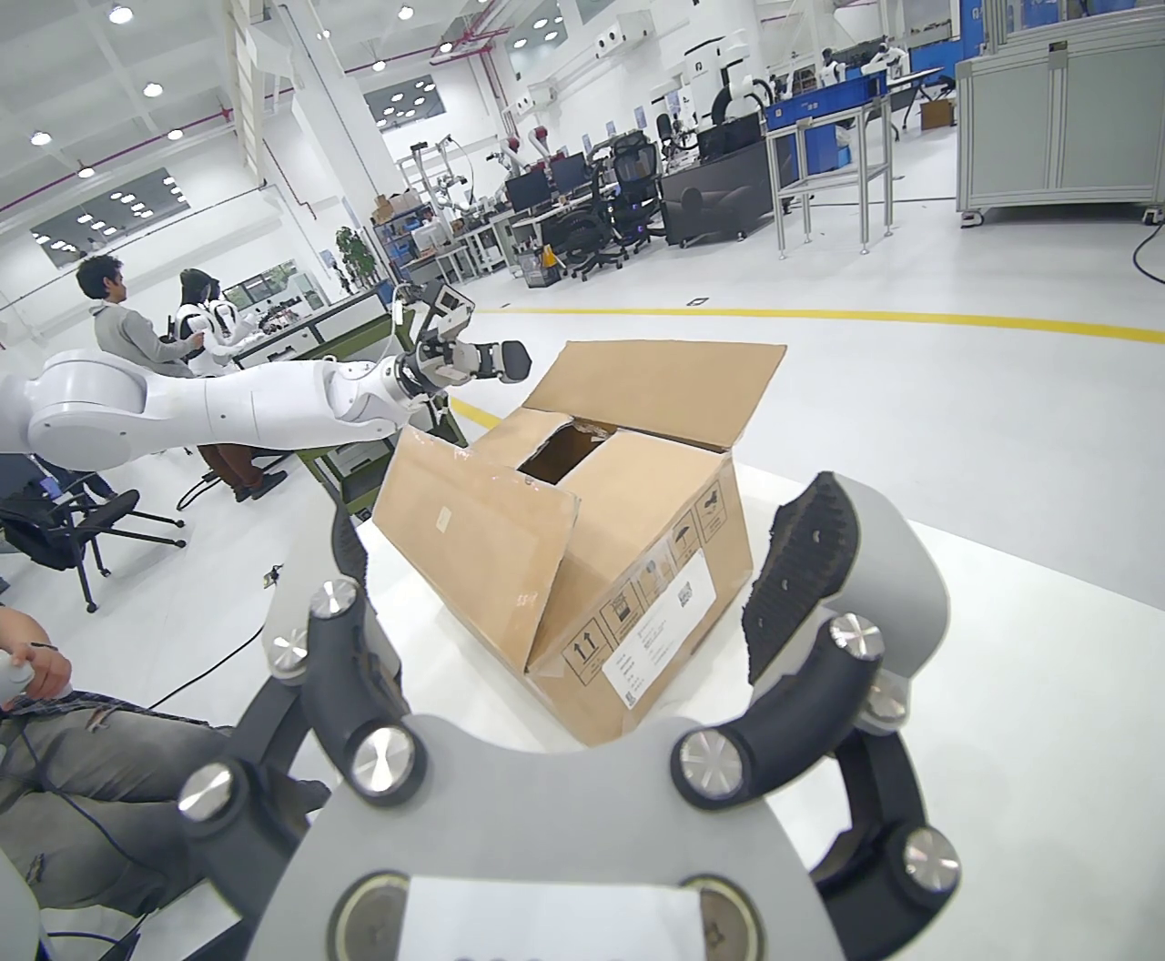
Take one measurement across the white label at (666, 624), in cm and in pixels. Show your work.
True size ≈ 12.5 cm
Edge pixels: (615, 690), (709, 572)
Apparent size = sqrt((709 - 615)^2 + (690 - 572)^2) = 151 px
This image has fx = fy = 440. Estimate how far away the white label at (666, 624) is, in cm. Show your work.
Distance = focal length * true size / apparent size = 440 * 12.5 / 151 = 36.4 cm
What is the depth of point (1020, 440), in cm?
115.4
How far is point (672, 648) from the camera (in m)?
0.373
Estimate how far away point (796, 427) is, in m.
1.587
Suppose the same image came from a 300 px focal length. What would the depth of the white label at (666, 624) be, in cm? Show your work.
Distance = focal length * true size / apparent size = 300 * 12.5 / 151 = 24.8 cm
